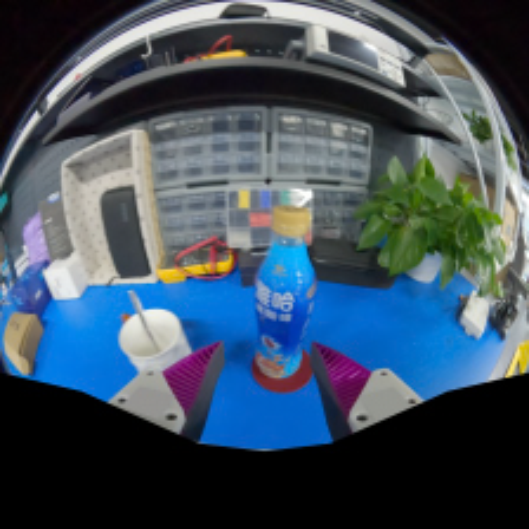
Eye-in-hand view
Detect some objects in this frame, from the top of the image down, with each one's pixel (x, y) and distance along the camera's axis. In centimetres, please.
black rectangular case: [119, 206], 33.7 cm
black rectangular case: [338, 260], 41.1 cm
black rectangular case: [249, 260], 42.9 cm
yellow multimeter: [197, 263], 43.9 cm
blue plastic bottle: [286, 279], 16.1 cm
white mug: [166, 329], 24.0 cm
red round coaster: [303, 374], 25.8 cm

